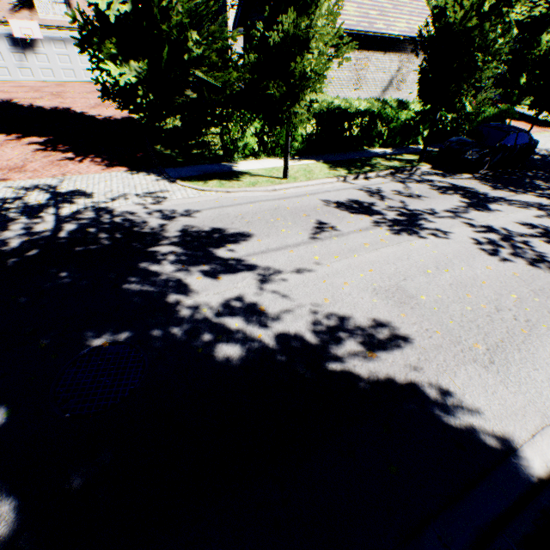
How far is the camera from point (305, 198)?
8992mm

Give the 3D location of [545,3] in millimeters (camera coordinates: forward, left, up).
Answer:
(22875, -22482, 22553)

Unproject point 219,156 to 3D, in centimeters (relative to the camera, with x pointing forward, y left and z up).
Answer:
(1212, 244, 521)

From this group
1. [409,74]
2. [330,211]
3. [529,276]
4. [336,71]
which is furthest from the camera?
[409,74]

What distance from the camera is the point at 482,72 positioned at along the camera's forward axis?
10.3m

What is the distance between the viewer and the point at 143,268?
5645 mm

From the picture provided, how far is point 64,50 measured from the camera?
22.0m

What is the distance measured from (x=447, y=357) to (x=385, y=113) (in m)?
14.0

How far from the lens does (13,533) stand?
2494 millimetres

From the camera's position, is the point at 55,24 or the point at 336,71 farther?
the point at 55,24

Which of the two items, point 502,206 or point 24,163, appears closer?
point 502,206

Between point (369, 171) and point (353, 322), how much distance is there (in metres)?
8.67

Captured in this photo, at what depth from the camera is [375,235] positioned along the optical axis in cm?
721

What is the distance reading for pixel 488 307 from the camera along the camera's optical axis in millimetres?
5141

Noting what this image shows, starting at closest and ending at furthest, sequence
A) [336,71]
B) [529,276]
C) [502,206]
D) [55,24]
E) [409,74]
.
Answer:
[529,276]
[502,206]
[336,71]
[409,74]
[55,24]

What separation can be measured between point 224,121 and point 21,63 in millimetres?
23252

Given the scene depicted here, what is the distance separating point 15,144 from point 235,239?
11472 millimetres

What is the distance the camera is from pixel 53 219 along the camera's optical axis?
7.10m

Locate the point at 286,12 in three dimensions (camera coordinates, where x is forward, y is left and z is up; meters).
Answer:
(6.89, -0.29, 6.58)

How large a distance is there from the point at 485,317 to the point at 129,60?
12.2 meters

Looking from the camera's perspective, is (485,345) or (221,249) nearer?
(485,345)

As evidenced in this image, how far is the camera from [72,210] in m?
7.48

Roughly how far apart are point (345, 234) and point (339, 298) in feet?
8.48
